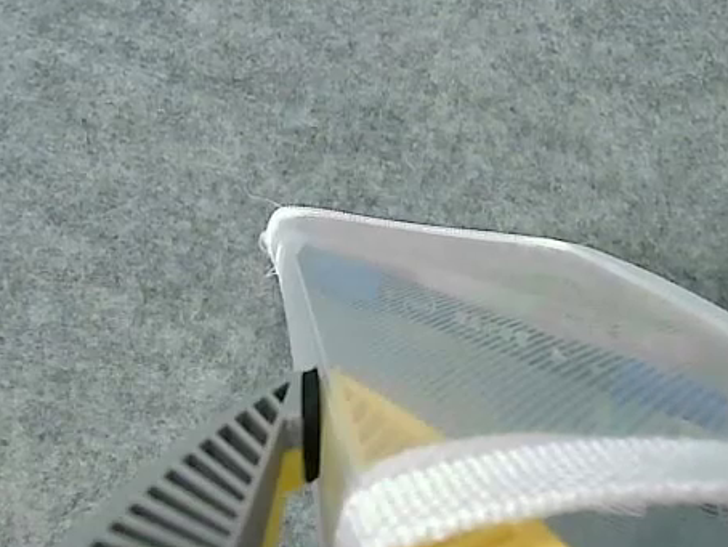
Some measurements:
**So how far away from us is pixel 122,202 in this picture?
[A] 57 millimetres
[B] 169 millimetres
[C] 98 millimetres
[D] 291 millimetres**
[D]

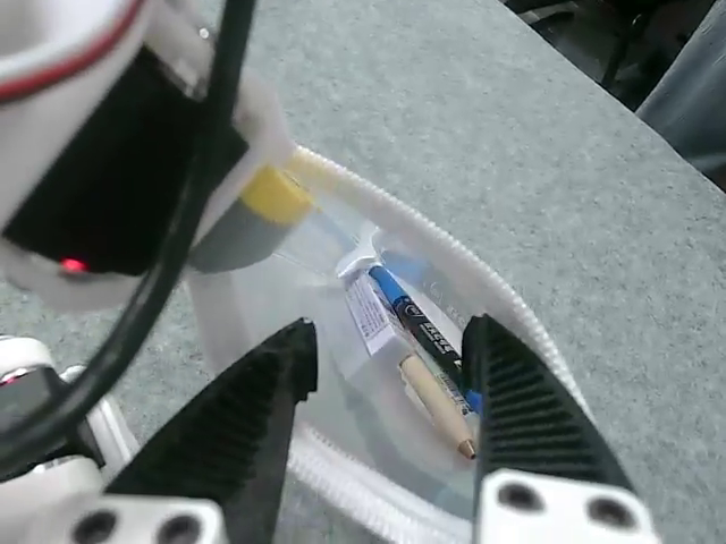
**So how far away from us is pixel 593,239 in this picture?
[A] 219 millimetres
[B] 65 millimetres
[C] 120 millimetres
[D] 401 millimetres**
[D]

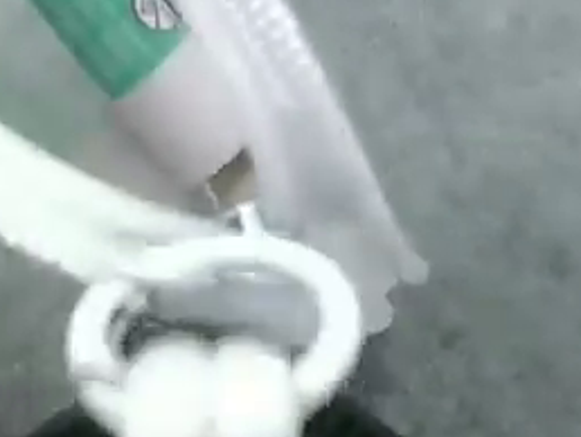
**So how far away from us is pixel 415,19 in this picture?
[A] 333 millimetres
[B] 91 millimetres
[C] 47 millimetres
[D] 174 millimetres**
[A]

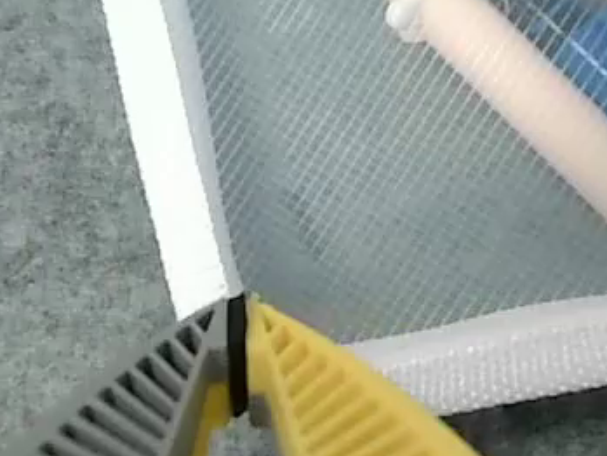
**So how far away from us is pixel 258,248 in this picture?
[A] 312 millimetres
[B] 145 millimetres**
[B]

